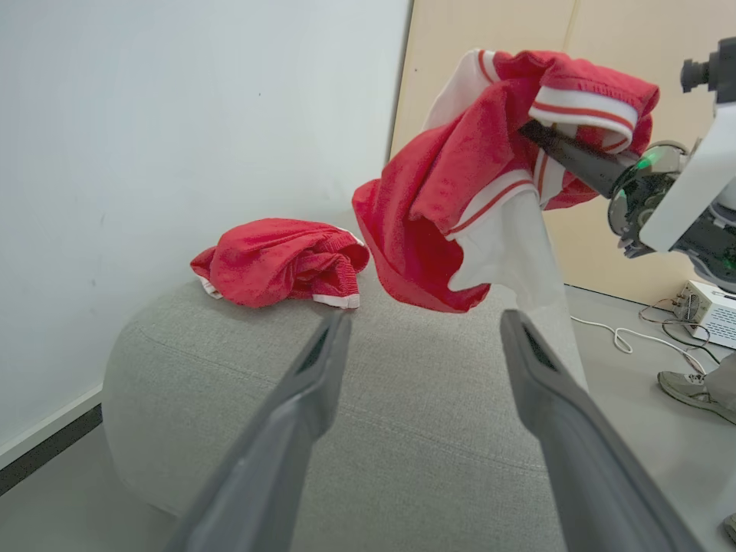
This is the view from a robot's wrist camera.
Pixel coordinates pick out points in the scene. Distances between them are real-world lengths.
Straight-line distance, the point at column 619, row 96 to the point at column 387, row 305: 323 mm.
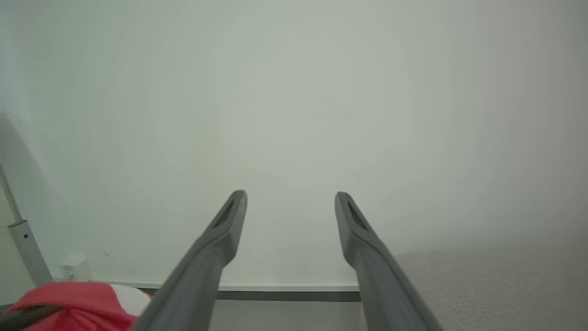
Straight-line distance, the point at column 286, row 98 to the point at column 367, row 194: 346 mm.
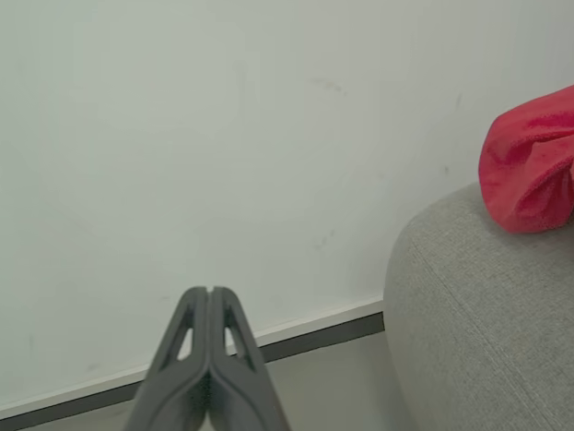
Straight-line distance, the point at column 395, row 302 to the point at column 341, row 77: 328 mm.
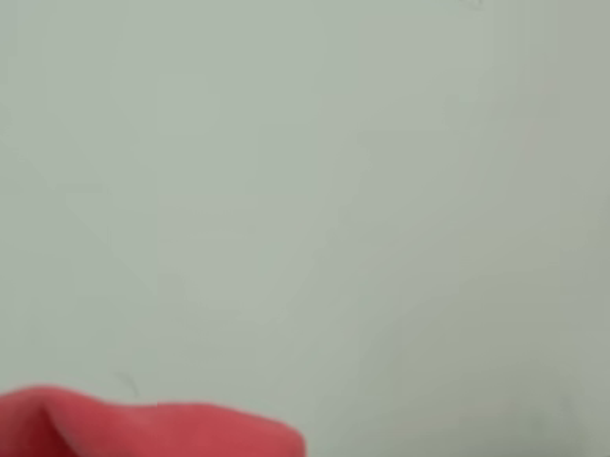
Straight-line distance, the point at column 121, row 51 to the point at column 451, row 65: 450 mm.
